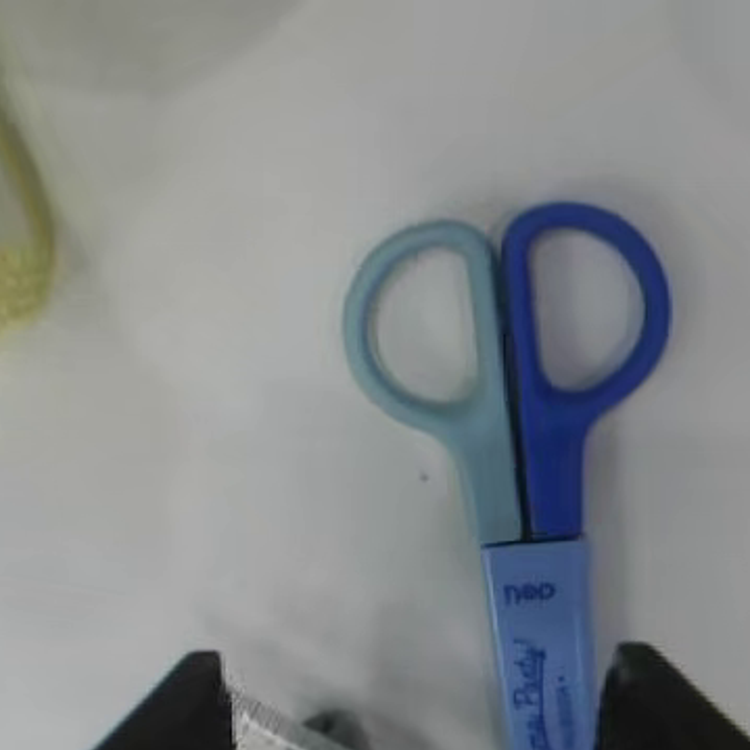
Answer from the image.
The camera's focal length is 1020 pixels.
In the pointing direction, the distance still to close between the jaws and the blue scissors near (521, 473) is 5.8 cm.
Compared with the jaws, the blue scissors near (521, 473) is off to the right.
